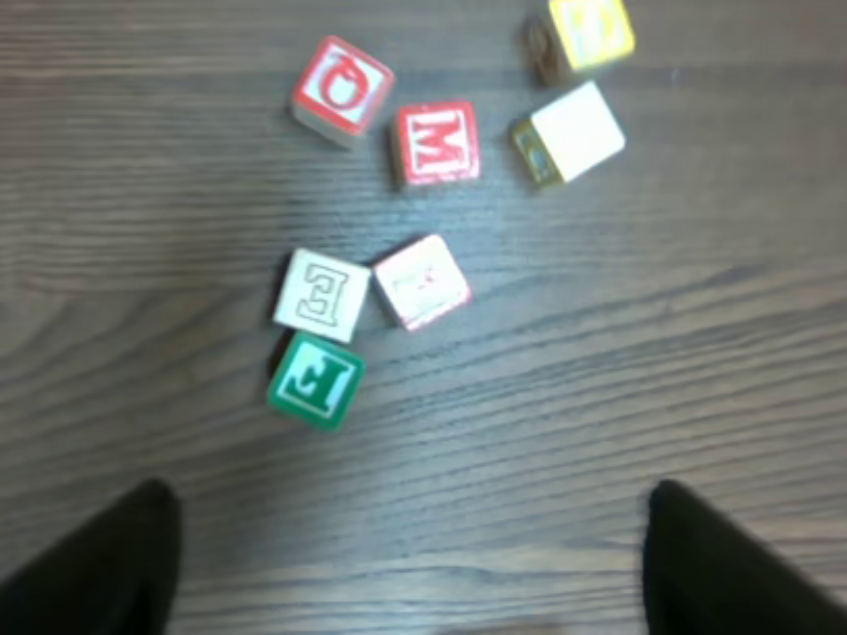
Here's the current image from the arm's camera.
Quick check: width of the green block at pixel [313, 384]?
Answer:
I'd put it at 3.1 cm.
